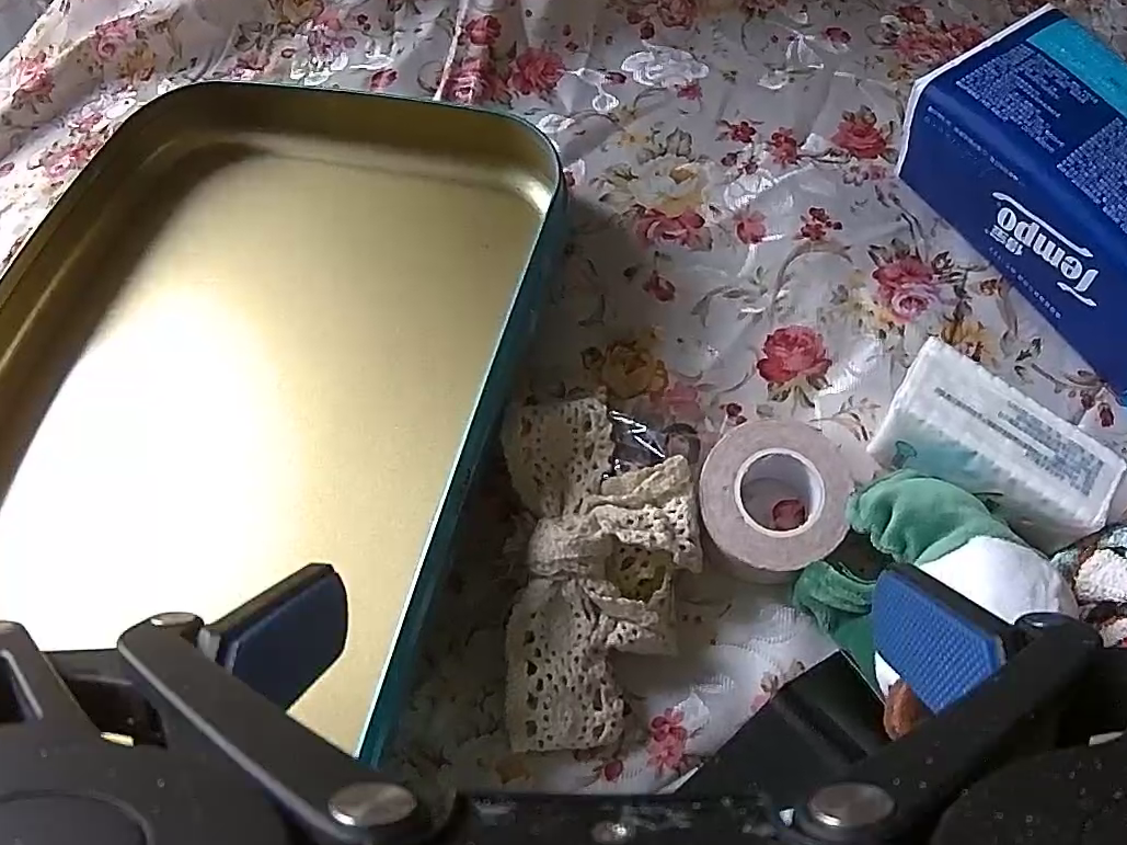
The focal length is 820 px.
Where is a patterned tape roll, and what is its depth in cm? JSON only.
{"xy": [774, 487], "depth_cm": 24.4}
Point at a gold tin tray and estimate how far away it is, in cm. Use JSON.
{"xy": [245, 353], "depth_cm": 27.0}
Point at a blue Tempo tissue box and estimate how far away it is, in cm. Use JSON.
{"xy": [1110, 209], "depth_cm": 23.0}
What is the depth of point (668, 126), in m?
0.325
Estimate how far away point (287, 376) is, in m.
0.266
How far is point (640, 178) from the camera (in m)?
0.313
